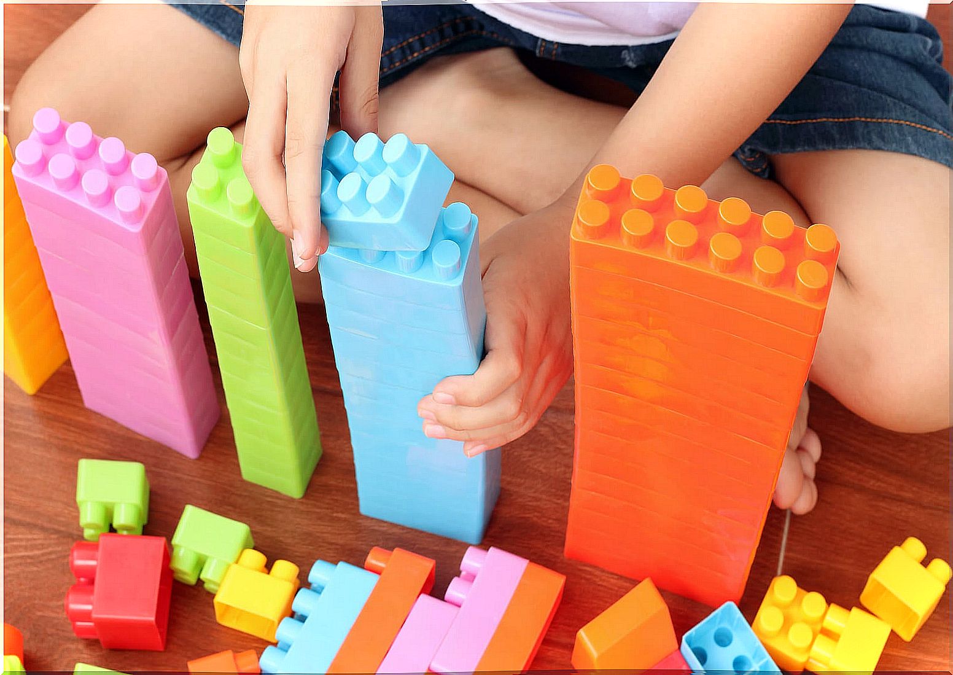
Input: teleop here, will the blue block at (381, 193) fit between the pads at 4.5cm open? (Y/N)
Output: N
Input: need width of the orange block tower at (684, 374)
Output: 11.3cm
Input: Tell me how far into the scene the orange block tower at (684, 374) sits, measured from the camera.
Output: I'd estimate 81.9cm.
